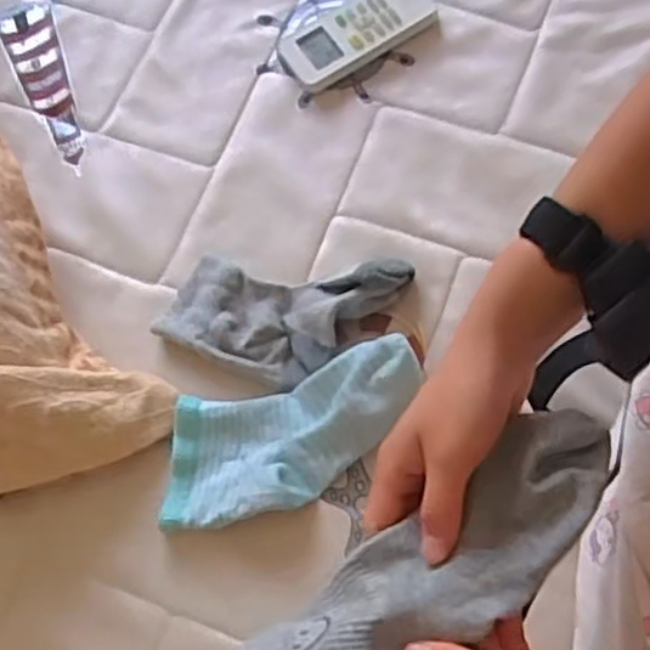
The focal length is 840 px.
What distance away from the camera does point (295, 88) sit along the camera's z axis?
2.327ft

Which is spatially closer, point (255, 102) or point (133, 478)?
point (133, 478)

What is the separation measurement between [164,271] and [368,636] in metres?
0.367

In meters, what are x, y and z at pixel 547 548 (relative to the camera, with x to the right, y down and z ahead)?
(0.107, 0.108, 0.389)

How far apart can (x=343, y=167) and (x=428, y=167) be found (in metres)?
0.068

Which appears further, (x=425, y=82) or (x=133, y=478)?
(x=425, y=82)

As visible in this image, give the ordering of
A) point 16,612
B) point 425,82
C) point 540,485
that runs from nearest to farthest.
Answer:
point 540,485 < point 16,612 < point 425,82

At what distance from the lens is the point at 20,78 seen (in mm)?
763

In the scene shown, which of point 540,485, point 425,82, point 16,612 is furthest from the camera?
point 425,82

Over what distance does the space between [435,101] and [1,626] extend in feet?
1.625

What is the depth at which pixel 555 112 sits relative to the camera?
25.87 inches

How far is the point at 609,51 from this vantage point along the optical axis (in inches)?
26.64

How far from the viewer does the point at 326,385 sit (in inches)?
22.82

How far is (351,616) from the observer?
38.9 centimetres

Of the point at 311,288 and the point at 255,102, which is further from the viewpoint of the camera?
the point at 255,102

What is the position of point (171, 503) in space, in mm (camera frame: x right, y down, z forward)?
(-101, 121, 578)

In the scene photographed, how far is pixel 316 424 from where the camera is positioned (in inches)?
22.77

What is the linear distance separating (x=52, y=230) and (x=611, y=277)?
0.457m

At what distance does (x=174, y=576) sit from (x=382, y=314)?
23.1 centimetres

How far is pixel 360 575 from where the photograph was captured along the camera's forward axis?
408mm

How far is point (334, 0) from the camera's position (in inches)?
28.90

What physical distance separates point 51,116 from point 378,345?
357 millimetres

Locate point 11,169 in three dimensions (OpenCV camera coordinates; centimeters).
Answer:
(-22.4, -11.1, 66.0)
